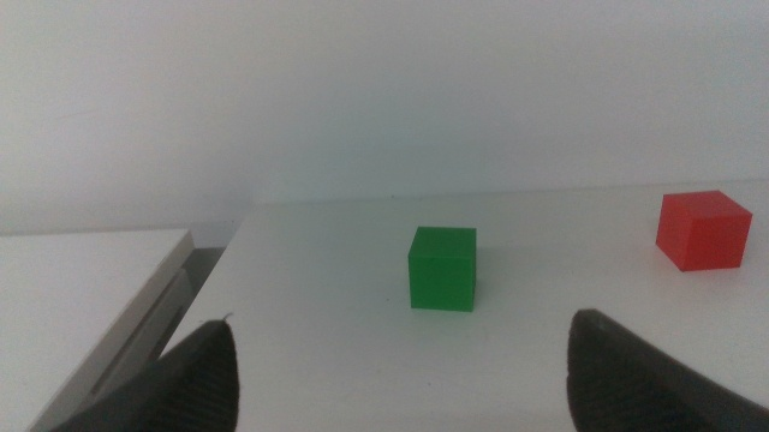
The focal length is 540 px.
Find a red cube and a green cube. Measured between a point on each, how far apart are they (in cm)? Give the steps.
Red cube: at (705, 232), depth ≈ 45.7 cm
Green cube: at (443, 267), depth ≈ 42.9 cm
Gap across the image ≈ 22.3 cm
Depth gap = 45.7 − 42.9 = 2.8 cm
Distance = √(gap across the image² + depth gap²) = √(22.3² + 2.8²) = 22.5 cm
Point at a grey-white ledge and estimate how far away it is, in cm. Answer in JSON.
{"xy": [84, 288], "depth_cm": 51.4}
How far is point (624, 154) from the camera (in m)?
0.634
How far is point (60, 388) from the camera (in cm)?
38.5
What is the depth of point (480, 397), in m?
0.357
